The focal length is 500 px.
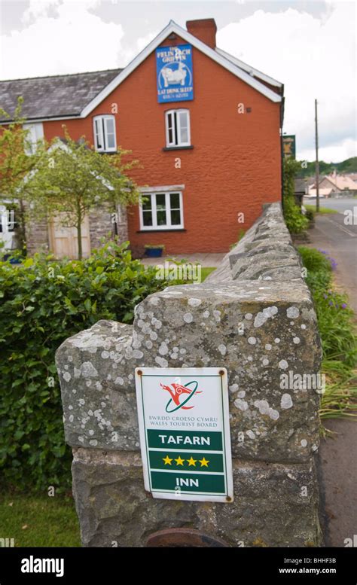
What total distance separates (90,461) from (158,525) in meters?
0.43

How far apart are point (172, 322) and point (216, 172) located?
17.7 metres

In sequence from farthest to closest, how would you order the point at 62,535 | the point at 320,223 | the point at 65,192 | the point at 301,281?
the point at 320,223 > the point at 65,192 > the point at 62,535 > the point at 301,281

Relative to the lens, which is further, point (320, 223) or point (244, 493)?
point (320, 223)

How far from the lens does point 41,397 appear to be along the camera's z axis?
3717mm

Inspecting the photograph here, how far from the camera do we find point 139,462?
2258mm

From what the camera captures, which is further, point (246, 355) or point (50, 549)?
point (50, 549)

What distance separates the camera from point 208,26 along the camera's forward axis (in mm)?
20281

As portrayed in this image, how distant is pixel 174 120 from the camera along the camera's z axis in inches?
748

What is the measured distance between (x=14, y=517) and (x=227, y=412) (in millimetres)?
2458

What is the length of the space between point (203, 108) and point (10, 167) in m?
7.87

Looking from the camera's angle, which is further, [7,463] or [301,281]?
[7,463]

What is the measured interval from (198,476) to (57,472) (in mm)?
2119

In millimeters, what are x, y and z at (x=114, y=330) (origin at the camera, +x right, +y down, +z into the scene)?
(-311, 184, 2424)

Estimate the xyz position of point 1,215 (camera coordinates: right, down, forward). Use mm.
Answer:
(-6925, -2999, 19359)

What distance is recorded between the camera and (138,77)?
1891 centimetres

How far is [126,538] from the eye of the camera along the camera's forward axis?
7.67 ft

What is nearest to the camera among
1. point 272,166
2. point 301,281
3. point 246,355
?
point 246,355

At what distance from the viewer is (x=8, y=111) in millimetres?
20656

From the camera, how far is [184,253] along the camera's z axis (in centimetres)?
1989

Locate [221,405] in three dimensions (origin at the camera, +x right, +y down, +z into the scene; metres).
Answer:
(0.18, 0.47, 2.08)

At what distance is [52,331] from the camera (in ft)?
12.1

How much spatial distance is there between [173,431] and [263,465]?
1.34 feet
